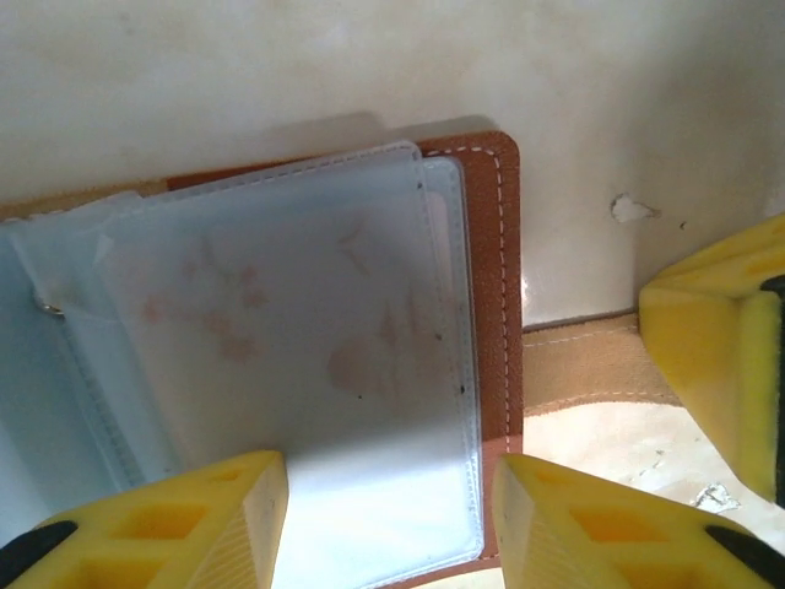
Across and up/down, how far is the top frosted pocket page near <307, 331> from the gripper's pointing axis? 1.5cm to the left; 2.8cm up.
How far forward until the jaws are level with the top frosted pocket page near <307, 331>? 0.7cm.
